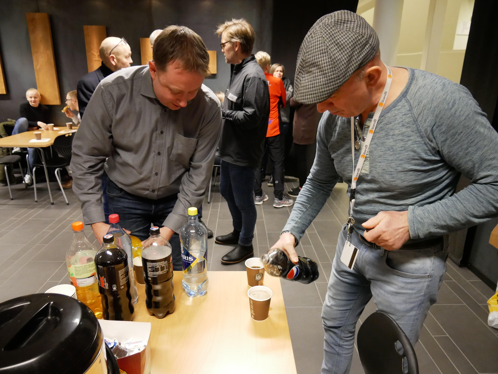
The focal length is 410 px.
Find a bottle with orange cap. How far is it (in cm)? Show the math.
Position in the image: (83, 270)
Edge pixels: (74, 222), (97, 317)
Size in the image = √((97 - 74)² + (317 - 222)²) = 98 px
True size ≈ 30.0 cm
Distance from the camera = focal length · true size / size in the image = 410 · 30.0 / 98 = 125.5 cm
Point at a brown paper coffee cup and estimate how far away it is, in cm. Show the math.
Position in the image: (259, 302)
Edge pixels: (259, 320), (260, 286)
Size in the image = √((260 - 259)² + (320 - 286)²) = 34 px
True size ≈ 10.6 cm
Distance from the camera = focal length · true size / size in the image = 410 · 10.6 / 34 = 127.8 cm
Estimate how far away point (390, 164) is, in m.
1.189
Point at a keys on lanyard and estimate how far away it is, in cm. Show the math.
Position in the image: (357, 171)
Edge pixels: (343, 263), (387, 66)
Size in the image = √((387 - 343)² + (263 - 66)²) = 202 px
True size ≈ 63.6 cm
Distance from the camera = focal length · true size / size in the image = 410 · 63.6 / 202 = 129.1 cm
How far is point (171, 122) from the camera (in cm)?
163.3
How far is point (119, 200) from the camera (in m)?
1.735
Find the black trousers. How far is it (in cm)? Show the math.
Position in the image: (277, 164)
Edge pixels: (275, 196), (276, 135)
Size in the image = √((276 - 275)² + (196 - 135)²) = 61 px
True size ≈ 65.1 cm
Distance from the camera = focal length · true size / size in the image = 410 · 65.1 / 61 = 437.6 cm
